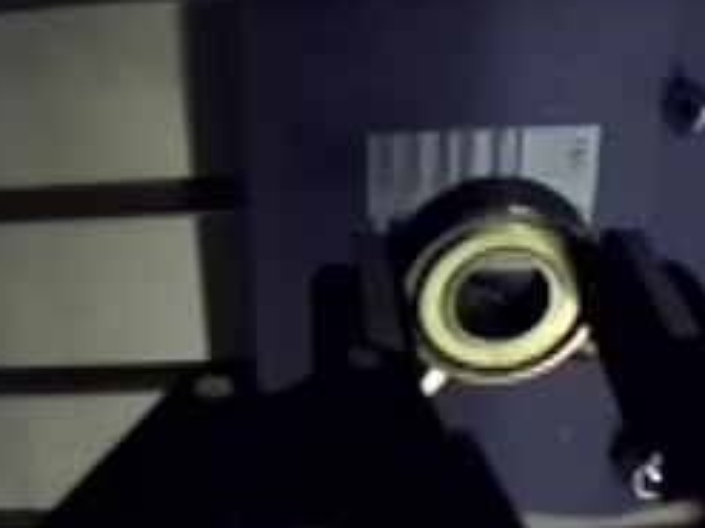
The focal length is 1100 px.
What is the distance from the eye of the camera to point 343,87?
219 millimetres

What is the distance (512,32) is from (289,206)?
0.058m

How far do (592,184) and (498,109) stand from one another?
29 millimetres

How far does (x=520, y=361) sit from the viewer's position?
0.605 ft

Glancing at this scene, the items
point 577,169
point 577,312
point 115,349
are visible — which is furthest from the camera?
point 115,349

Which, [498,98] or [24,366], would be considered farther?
[24,366]

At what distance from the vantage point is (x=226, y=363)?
263 millimetres

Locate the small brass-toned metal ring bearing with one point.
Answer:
(438, 292)

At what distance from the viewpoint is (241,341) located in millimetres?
260

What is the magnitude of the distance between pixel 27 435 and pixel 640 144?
0.167 m

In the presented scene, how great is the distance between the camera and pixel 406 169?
0.231 meters

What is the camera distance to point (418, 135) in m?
0.226

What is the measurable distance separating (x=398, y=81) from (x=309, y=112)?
19mm

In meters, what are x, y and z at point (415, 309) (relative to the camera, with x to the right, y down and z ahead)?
(0.010, 0.007, 0.176)

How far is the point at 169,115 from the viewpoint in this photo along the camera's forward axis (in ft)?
0.745

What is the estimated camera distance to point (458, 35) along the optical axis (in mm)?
216

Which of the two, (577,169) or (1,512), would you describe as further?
(1,512)

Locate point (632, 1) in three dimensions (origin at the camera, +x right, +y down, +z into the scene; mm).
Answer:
(58, -53, 215)
